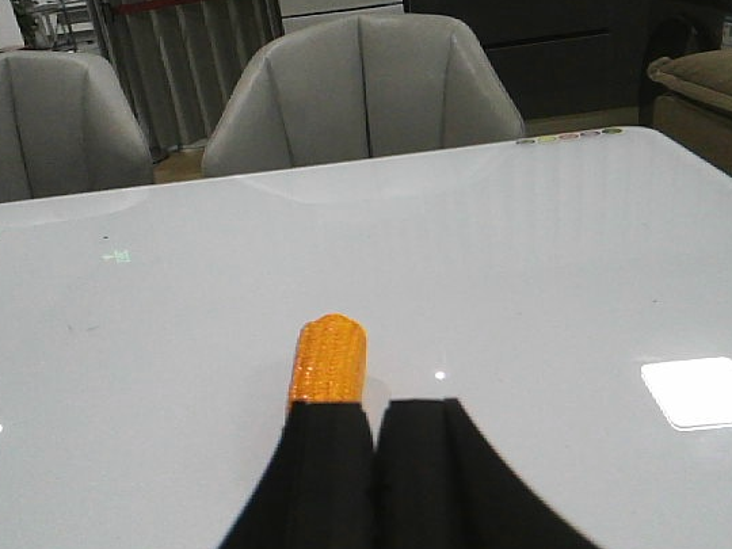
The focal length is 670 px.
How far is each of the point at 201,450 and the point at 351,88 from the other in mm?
774

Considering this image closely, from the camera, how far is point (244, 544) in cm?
8.4

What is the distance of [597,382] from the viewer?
1.353ft

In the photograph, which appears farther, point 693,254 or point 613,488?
point 693,254

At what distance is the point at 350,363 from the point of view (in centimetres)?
40.2

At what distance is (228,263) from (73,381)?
199 millimetres

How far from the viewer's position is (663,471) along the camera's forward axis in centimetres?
34.3

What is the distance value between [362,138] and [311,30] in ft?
0.624

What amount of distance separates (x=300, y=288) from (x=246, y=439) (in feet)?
0.647

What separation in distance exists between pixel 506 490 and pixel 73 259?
2.277 ft

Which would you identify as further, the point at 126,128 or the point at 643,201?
the point at 126,128

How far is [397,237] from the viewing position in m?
0.652

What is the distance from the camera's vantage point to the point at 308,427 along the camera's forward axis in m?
0.107

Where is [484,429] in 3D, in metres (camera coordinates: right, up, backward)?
(0.068, -0.089, -0.387)

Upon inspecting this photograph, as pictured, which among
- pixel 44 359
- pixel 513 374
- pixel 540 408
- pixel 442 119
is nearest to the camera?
pixel 540 408

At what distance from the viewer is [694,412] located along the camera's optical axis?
0.378 metres

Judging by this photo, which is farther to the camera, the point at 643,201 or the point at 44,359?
the point at 643,201

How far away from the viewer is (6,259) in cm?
72.7

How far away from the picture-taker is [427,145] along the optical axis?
1023 mm

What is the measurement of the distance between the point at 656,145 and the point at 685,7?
1340 mm

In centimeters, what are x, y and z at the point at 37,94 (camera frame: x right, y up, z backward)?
(-56.9, 31.2, -116.3)

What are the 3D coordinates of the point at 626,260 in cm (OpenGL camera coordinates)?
(21.4, 1.1, -54.9)

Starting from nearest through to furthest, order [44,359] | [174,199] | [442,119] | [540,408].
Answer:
1. [540,408]
2. [44,359]
3. [174,199]
4. [442,119]
